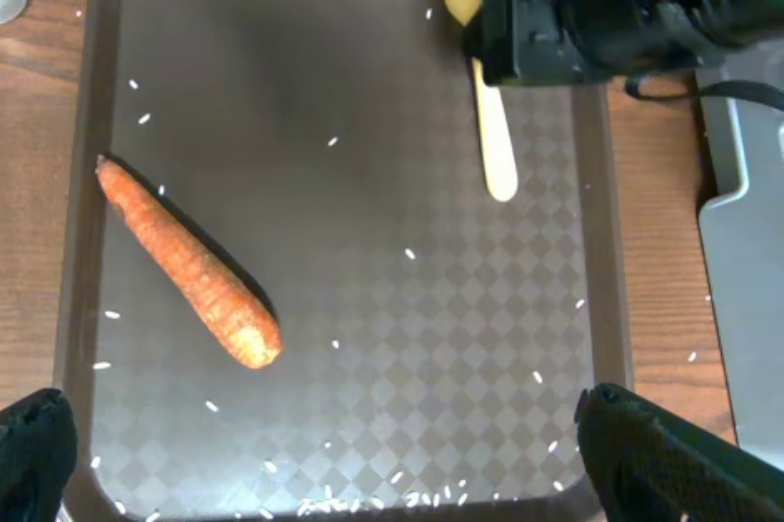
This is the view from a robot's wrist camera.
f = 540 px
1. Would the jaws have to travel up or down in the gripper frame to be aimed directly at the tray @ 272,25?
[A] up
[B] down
A
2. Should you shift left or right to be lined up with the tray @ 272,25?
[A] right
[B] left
B
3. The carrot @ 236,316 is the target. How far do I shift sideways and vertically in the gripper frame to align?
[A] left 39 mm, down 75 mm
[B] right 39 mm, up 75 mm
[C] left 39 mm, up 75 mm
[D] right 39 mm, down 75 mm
A
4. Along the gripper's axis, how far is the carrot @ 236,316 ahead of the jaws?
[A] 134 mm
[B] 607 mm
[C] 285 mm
A
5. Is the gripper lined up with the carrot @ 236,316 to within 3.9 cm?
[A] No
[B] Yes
A
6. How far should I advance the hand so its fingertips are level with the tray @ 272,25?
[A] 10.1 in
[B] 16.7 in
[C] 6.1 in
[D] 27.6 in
A
